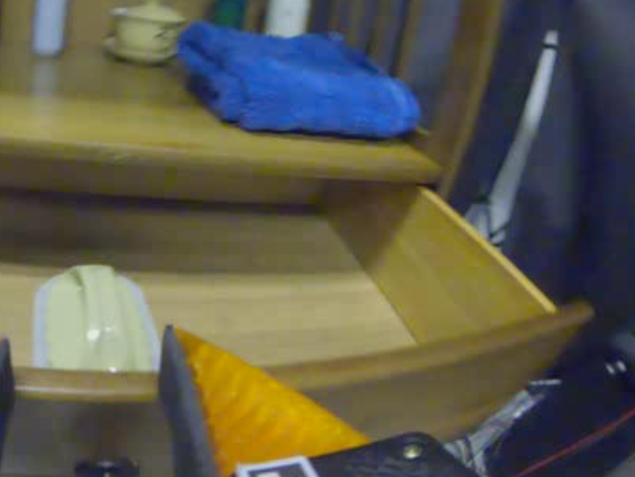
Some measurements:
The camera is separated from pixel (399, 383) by 20.7 centimetres.
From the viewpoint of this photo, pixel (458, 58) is 36.6 centimetres away.
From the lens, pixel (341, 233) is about 50.5 centimetres away.
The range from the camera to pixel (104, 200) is 43.4 centimetres.
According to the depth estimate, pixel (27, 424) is 14.4 centimetres from the camera.
